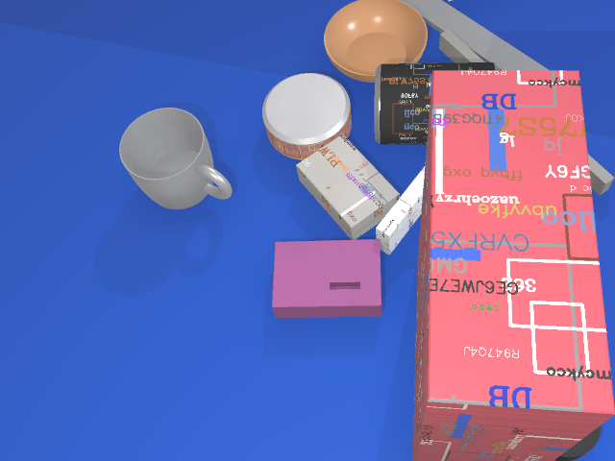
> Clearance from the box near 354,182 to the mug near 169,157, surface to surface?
roughly 63 mm
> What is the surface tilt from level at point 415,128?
roughly 73°
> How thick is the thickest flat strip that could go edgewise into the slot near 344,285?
roughly 6 mm
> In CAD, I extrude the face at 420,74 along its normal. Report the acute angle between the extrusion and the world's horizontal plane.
roughly 81°
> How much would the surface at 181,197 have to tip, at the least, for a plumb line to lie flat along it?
roughly 6°
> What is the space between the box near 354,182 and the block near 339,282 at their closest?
roughly 11 mm
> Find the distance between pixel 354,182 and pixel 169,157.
roughly 193 mm
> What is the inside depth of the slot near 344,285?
roughly 10 mm
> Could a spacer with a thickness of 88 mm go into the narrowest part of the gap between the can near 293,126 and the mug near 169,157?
no
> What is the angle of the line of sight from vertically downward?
roughly 28°
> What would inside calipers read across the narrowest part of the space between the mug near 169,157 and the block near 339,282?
roughly 63 mm
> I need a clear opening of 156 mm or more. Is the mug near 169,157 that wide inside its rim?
no
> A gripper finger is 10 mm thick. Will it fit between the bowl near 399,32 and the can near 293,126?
yes
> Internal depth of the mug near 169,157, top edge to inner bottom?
roughly 61 mm
